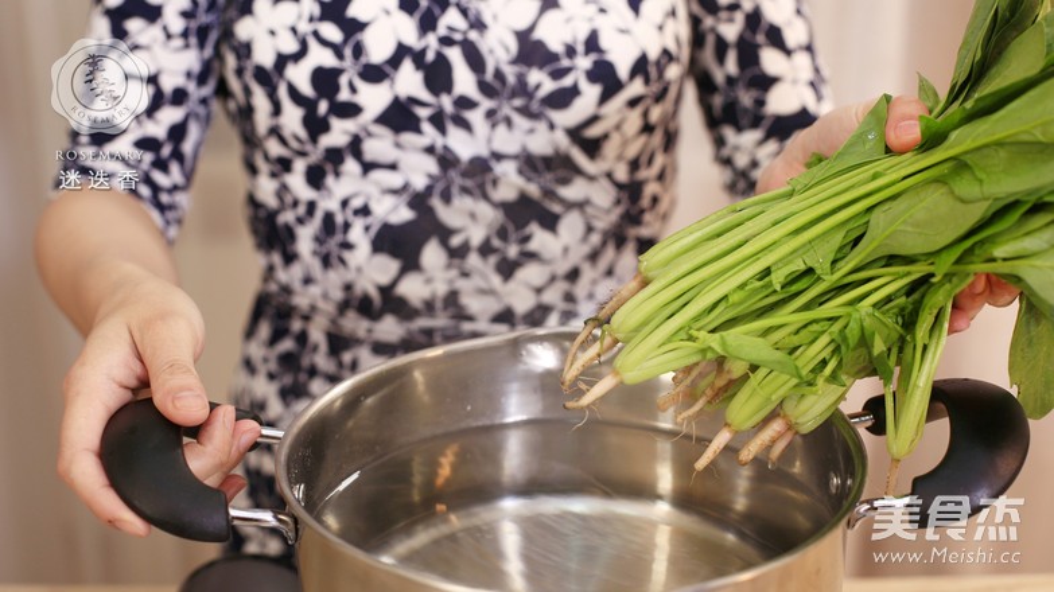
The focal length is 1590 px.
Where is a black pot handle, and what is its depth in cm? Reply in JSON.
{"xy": [968, 443], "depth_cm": 67.7}
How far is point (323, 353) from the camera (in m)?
0.98
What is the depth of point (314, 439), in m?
0.71
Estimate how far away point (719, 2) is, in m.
0.95
